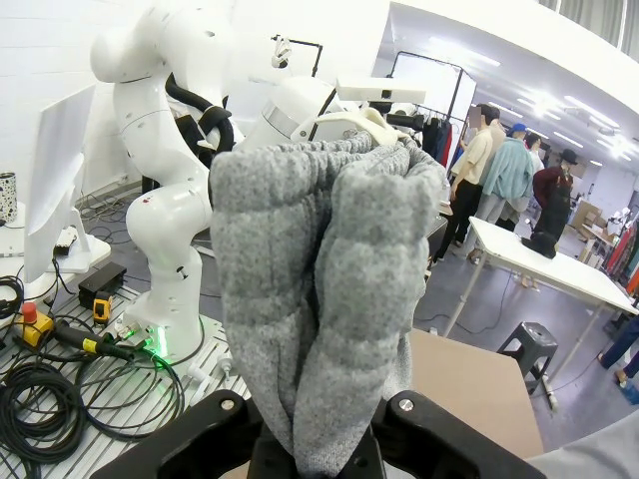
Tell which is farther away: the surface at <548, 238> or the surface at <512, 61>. The surface at <512, 61>
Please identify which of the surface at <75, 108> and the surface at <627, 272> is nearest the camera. The surface at <75, 108>
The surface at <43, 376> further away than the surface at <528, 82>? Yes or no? No
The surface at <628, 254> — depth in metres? Approx. 3.33 metres
